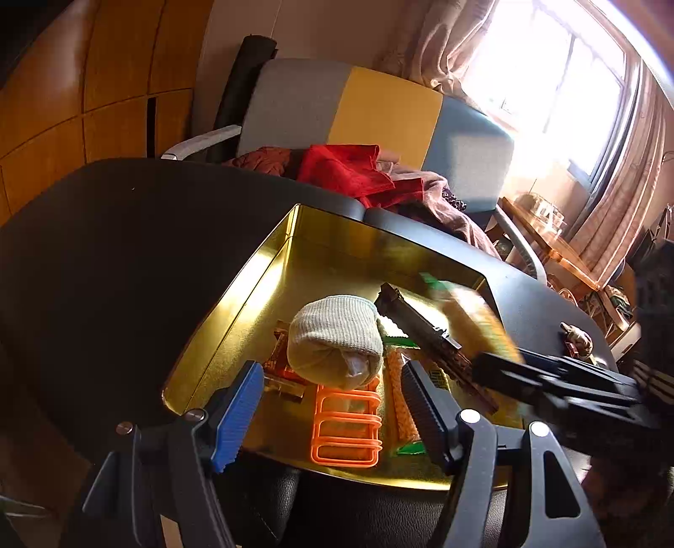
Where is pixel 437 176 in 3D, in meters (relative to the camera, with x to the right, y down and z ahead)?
(0.325, -0.362, 0.689)

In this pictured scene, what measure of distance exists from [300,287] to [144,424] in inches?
8.38

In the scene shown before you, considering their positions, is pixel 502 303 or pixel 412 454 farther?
pixel 502 303

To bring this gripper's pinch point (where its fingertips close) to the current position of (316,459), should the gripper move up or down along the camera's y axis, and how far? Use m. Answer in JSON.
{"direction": "down", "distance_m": 0.080}

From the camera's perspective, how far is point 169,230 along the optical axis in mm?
315

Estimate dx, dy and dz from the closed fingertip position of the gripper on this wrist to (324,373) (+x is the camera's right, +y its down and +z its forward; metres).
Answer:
(-0.004, 0.014, 0.022)

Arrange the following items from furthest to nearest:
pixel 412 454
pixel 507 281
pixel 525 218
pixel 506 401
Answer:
pixel 525 218 > pixel 507 281 > pixel 412 454 > pixel 506 401

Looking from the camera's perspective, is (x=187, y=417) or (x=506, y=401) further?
(x=506, y=401)

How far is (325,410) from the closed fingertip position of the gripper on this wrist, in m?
0.070

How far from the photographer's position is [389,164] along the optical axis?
2.676ft

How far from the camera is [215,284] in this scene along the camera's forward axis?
10.56 inches

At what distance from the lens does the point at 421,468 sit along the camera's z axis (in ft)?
0.561

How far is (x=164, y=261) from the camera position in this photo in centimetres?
27.1

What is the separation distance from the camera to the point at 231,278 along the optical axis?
0.281 metres

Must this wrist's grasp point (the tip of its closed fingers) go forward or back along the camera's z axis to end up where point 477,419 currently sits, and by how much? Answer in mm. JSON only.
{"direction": "back", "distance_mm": 62}

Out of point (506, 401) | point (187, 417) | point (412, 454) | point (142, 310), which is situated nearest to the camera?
point (187, 417)

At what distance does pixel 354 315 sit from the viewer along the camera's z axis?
6.80 inches

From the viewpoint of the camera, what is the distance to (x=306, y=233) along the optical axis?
33.6 cm

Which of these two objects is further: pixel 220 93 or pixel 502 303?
pixel 220 93

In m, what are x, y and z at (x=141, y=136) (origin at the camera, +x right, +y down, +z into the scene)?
(-0.892, -0.740, 0.794)

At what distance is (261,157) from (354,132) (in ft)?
1.301

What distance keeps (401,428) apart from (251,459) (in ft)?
0.387

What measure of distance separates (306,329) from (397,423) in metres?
0.115

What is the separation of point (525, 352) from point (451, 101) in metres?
1.072

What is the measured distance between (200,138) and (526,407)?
1004mm

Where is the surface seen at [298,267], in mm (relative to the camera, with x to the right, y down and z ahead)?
(-39, -31, 306)

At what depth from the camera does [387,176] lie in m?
0.667
